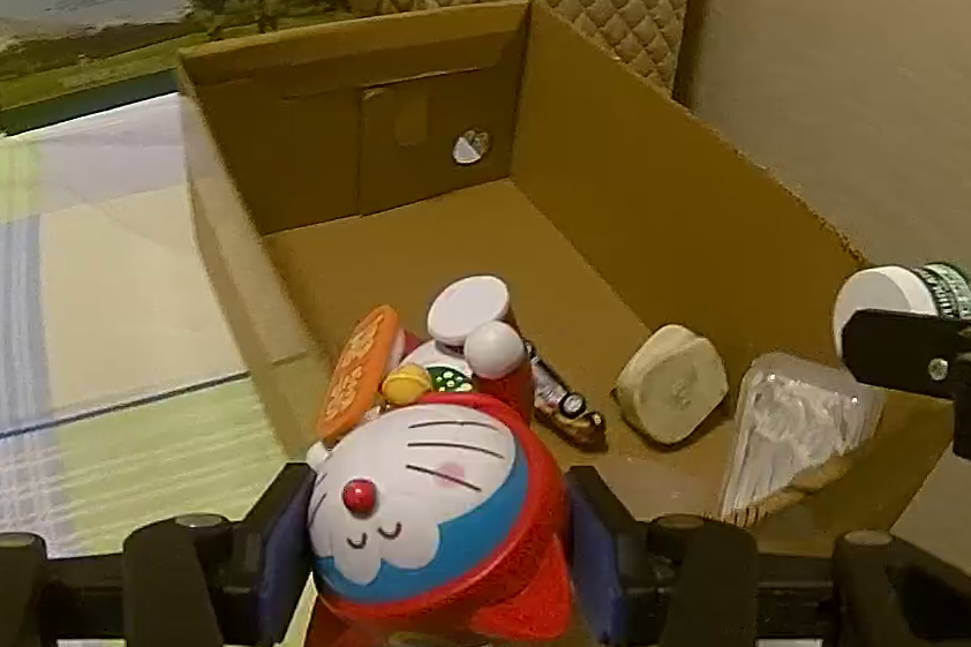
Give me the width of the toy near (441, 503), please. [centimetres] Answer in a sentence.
In reality, the toy near (441, 503) is 4.0 cm wide.
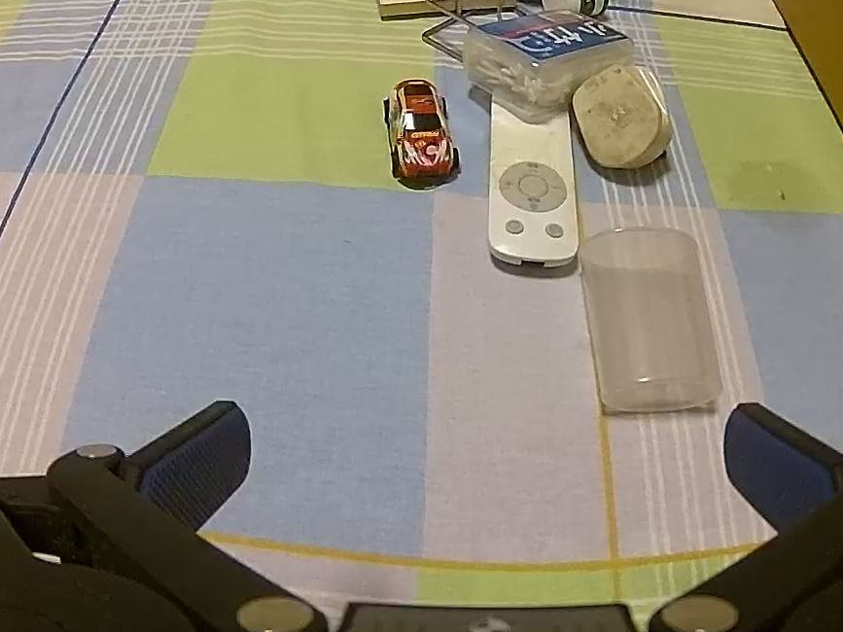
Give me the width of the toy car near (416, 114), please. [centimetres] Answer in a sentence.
In reality, the toy car near (416, 114) is 2.9 cm wide.
